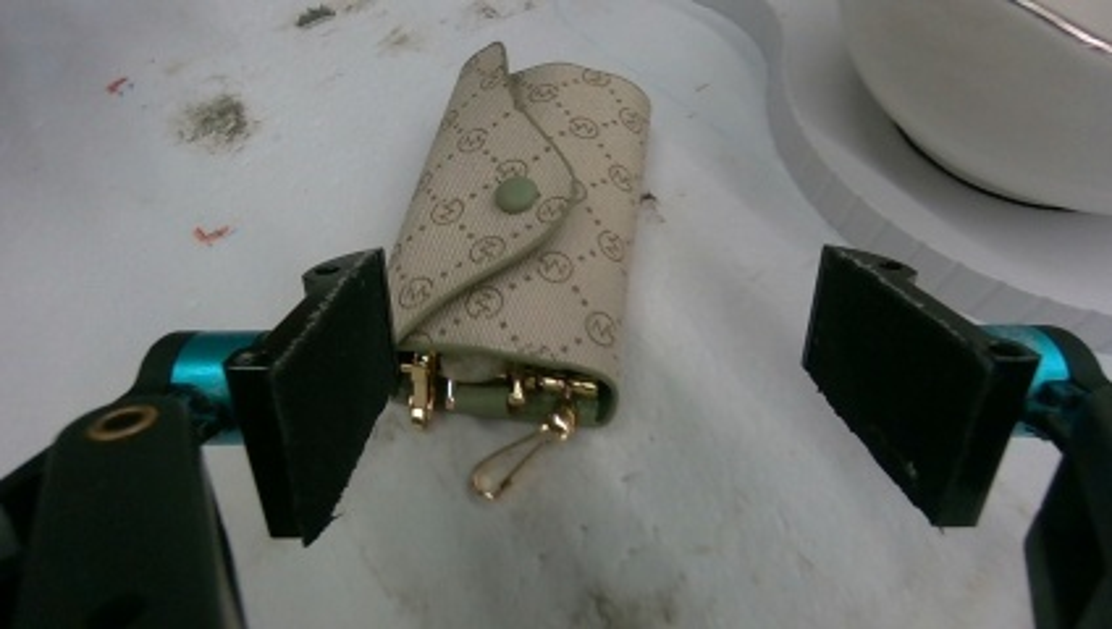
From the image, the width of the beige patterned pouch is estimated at 5.6 cm.
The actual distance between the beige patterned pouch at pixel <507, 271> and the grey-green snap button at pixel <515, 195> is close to 1.9 cm.
